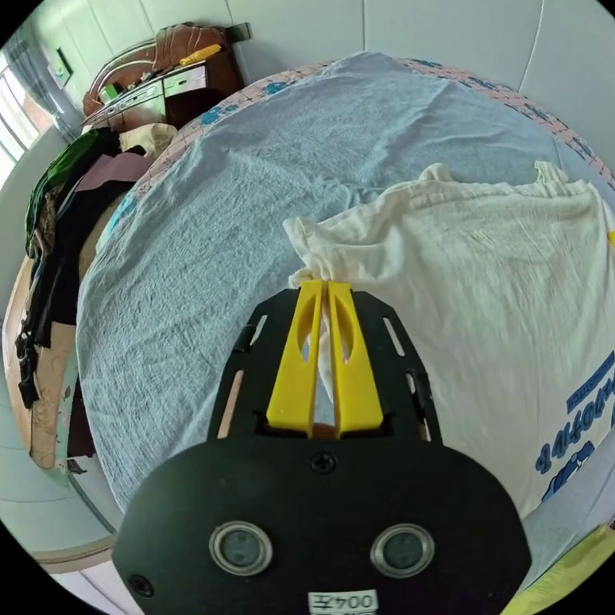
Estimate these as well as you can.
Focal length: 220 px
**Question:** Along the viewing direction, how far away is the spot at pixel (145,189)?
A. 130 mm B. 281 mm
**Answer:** B

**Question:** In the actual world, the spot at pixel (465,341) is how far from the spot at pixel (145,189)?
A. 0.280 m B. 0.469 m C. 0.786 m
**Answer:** B

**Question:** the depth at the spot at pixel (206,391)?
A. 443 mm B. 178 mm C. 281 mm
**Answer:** B

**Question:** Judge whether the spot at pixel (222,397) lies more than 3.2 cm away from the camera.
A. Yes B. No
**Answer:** A

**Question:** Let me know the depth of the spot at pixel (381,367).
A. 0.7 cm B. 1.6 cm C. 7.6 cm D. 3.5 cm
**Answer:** C

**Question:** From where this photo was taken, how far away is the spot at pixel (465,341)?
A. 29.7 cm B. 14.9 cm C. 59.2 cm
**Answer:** B

